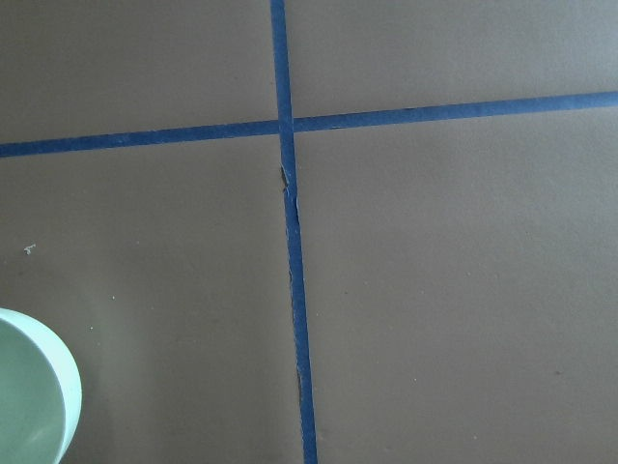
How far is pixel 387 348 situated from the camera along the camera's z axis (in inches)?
12.92

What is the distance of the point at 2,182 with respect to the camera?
331 millimetres

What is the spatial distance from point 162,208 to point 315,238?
0.114 meters

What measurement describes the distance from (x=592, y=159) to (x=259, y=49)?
249 millimetres

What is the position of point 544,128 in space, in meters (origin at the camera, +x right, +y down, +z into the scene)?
(0.166, -0.072, 0.316)

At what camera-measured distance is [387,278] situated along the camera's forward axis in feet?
1.068

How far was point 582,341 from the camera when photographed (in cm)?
32.3

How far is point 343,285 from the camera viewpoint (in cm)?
32.7

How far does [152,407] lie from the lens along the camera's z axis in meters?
0.337

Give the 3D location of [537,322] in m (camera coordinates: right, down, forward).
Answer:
(0.165, 0.067, 0.323)

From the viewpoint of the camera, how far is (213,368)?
0.333 meters

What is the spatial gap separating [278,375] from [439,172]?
0.190 metres

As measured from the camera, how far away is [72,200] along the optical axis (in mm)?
330

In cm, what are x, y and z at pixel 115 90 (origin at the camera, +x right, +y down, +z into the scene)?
(-14.2, -10.2, 32.4)

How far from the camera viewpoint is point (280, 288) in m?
0.329

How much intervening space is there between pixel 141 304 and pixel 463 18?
311 millimetres

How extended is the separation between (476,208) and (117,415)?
1.012ft

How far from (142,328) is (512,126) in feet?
1.006
